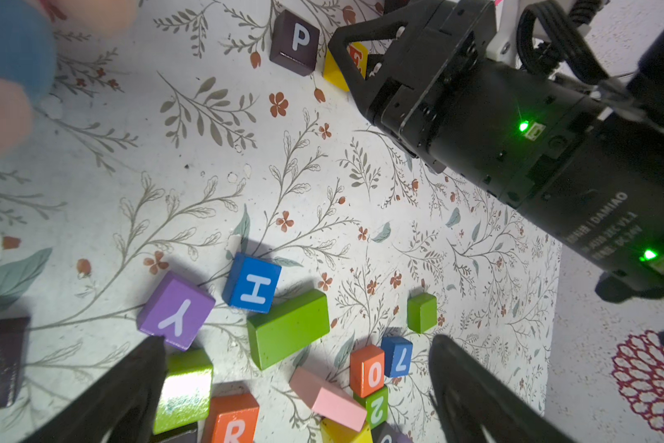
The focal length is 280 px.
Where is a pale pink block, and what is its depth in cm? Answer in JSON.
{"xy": [327, 400], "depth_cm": 19.2}
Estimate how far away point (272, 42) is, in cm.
19.0
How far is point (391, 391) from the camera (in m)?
0.273
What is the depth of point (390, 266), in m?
0.268
